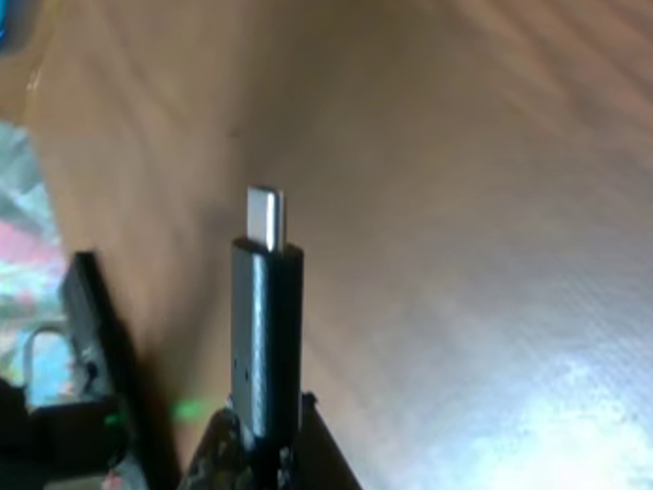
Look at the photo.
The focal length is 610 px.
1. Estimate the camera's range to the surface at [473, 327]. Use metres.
Roughly 0.29 m from the viewpoint.
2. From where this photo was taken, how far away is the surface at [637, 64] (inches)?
Roughly 10 in.
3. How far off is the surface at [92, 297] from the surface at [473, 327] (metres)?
About 0.40 m.
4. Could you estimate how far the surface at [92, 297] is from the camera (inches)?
The camera is 22 in from the surface at [92, 297].
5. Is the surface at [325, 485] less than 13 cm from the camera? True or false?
true
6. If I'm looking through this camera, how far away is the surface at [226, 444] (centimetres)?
The camera is 8 cm from the surface at [226, 444].
